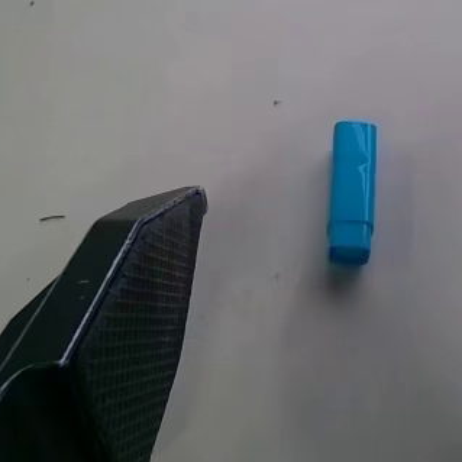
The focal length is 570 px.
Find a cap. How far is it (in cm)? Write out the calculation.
Location: (352, 190)
Edges: (348, 266), (356, 122)
Size in the image = sqrt((356 - 348)**2 + (266 - 122)**2) = 144 px
True size ~ 3.1 cm
Distance = focal length * true size / size in the image = 570 * 3.1 / 144 = 12.3 cm
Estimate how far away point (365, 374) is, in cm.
10.6
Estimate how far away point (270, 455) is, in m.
0.10
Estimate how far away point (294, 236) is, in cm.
12.1
